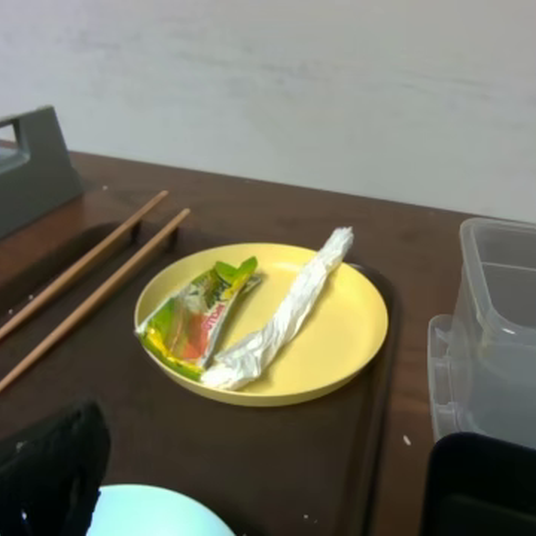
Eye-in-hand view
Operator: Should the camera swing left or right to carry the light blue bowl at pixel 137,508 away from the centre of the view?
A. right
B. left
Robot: A.
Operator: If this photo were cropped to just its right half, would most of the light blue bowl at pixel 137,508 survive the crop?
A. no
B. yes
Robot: A.
